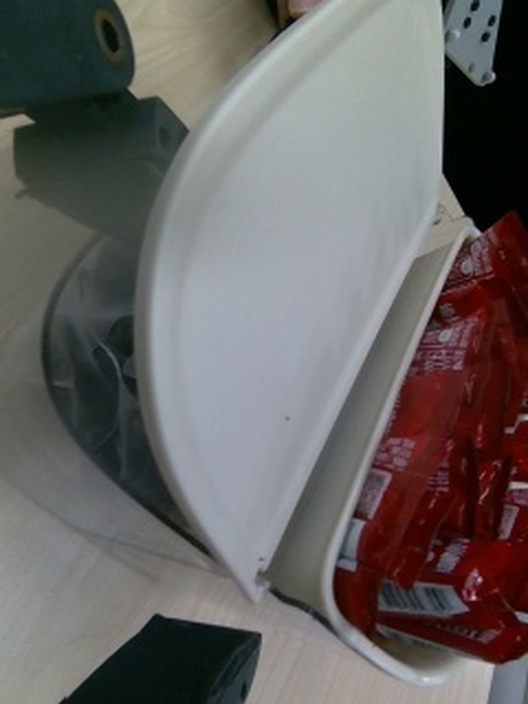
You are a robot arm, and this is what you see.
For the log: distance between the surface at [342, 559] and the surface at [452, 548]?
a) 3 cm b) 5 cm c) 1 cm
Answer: b)
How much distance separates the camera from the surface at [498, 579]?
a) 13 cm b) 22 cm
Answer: a)
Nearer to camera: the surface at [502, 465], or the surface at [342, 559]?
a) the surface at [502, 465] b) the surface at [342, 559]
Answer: b)
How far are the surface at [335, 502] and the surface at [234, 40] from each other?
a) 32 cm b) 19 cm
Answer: a)
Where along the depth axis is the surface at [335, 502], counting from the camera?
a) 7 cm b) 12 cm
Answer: b)
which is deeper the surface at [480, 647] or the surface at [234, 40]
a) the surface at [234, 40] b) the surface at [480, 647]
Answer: a)
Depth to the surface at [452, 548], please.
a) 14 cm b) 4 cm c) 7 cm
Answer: a)
